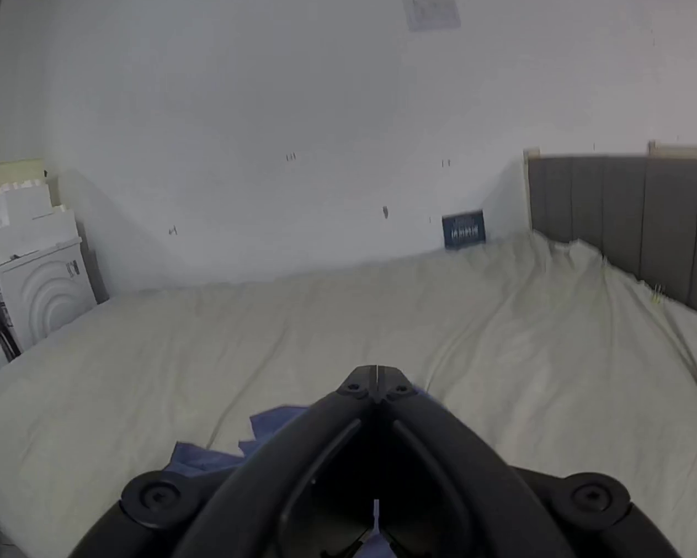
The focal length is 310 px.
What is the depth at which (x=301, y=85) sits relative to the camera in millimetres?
1068

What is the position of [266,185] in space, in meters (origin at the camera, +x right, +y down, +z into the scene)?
(-0.339, -0.371, 1.213)

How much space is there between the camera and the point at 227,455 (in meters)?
0.40

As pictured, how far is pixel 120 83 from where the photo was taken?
3.546 feet

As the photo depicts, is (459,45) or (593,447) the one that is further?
(459,45)

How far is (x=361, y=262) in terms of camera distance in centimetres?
128.8

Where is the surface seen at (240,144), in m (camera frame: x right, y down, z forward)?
(-0.455, -0.537, 1.163)

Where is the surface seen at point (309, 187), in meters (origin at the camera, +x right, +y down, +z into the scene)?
(-0.158, -0.360, 1.204)

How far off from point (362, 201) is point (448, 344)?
0.79m

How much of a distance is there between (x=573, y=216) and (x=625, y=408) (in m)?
0.65

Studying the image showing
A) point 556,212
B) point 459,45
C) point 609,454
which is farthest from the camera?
point 459,45

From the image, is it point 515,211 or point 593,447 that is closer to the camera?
point 593,447

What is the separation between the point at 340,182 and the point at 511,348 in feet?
3.00

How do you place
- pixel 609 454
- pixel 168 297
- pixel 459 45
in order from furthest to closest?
pixel 168 297 → pixel 459 45 → pixel 609 454

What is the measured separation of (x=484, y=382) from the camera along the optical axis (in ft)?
1.46

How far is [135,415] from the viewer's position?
0.49m

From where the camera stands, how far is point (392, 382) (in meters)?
0.10

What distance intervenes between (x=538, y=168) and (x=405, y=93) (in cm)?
58.4

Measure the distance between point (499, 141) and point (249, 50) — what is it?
3.650 feet

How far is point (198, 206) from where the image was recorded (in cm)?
126.3

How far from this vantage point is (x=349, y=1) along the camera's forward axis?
925 millimetres

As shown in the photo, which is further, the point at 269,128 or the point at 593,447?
the point at 269,128

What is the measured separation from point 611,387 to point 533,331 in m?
0.20
